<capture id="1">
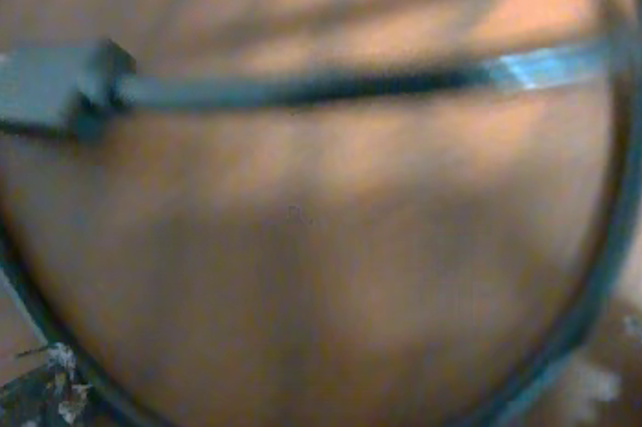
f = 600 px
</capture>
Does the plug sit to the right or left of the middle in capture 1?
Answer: Left
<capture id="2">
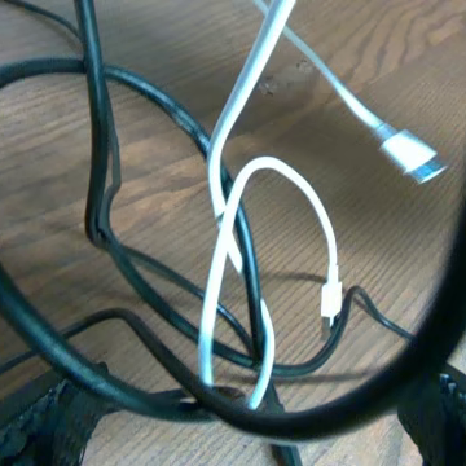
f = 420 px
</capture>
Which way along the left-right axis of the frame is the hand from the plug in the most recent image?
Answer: Left
